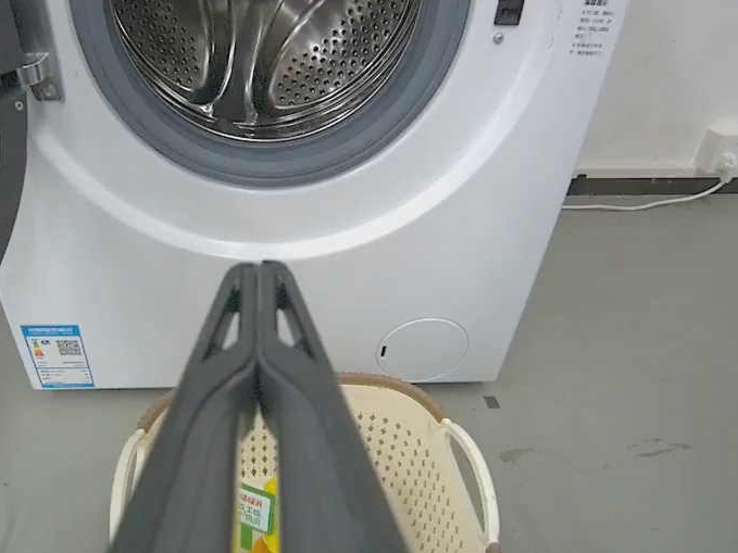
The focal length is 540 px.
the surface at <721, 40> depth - 109.7 centimeters
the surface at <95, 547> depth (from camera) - 51.9 centimeters
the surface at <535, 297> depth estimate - 95.5 centimeters
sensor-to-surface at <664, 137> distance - 121.4 centimeters
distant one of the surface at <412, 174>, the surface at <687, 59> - the surface at <687, 59>
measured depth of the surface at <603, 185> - 124.9 centimeters
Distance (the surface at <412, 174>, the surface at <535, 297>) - 48.7 centimeters
